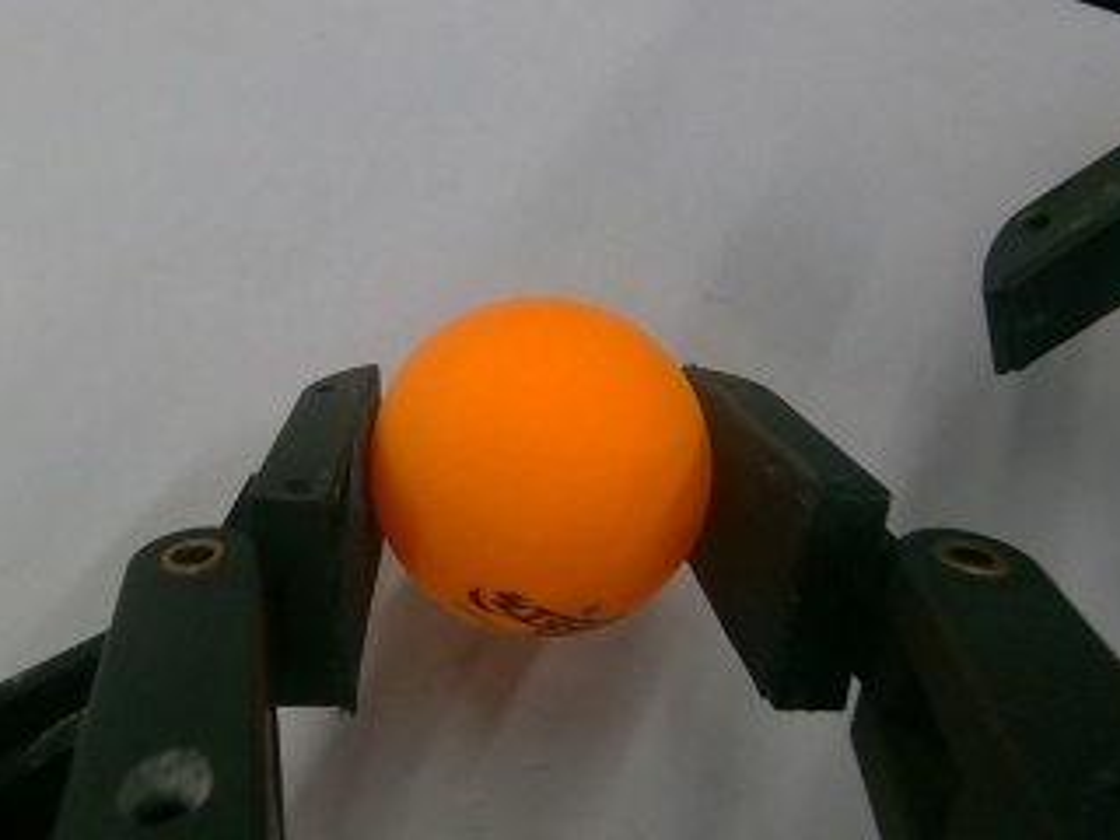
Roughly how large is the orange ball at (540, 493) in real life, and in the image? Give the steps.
Physical size ≈ 3.3 cm
Endpoints: (540, 299), (540, 635)
Size in the image = 635 − 299 = 336 px
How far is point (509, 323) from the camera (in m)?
0.075
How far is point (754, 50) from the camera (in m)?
0.205
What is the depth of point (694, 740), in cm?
11.2
